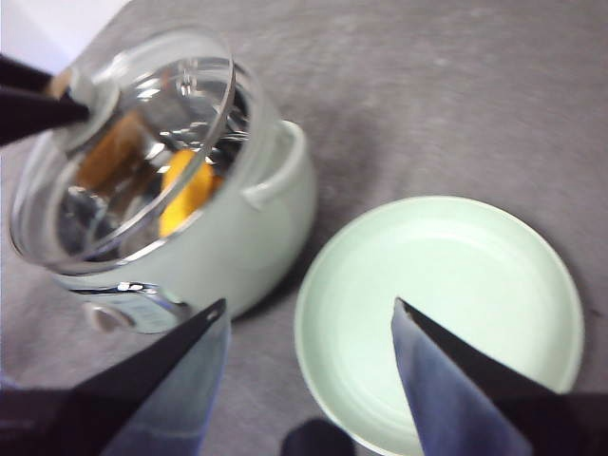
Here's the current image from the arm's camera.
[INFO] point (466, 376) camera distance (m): 0.09
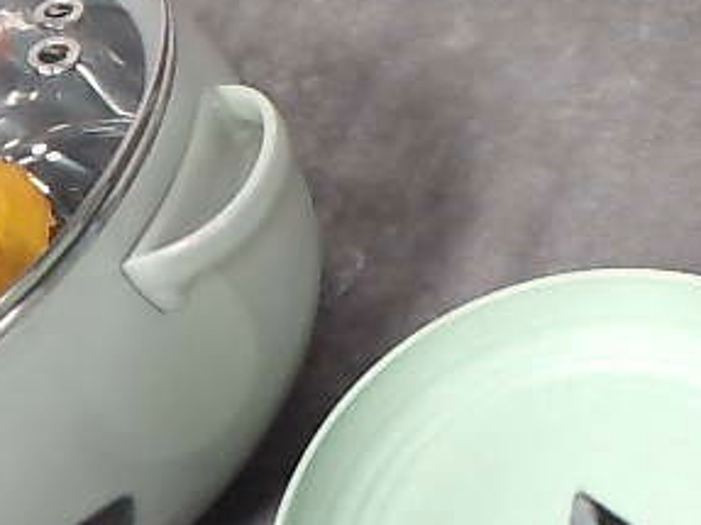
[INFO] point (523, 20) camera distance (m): 0.50
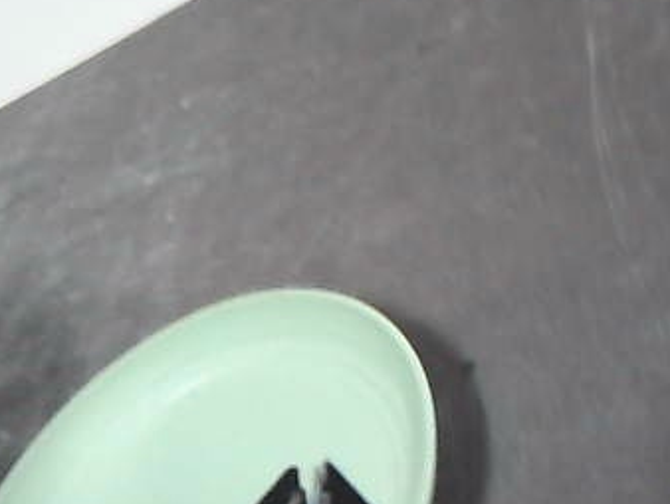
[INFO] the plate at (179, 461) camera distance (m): 0.35
